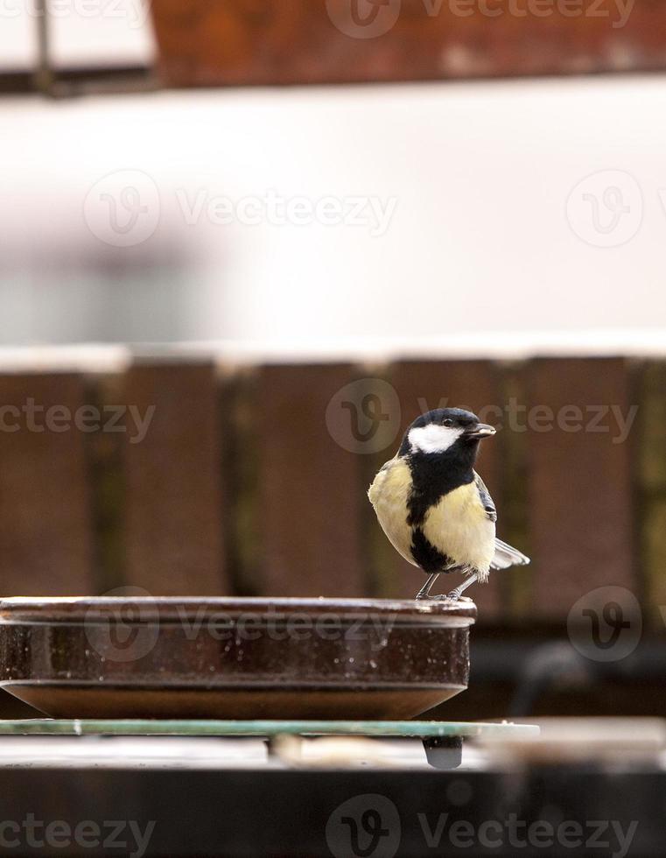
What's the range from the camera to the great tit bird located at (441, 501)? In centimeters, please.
118.1 centimeters

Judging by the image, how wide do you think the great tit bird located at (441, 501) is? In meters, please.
0.068 meters

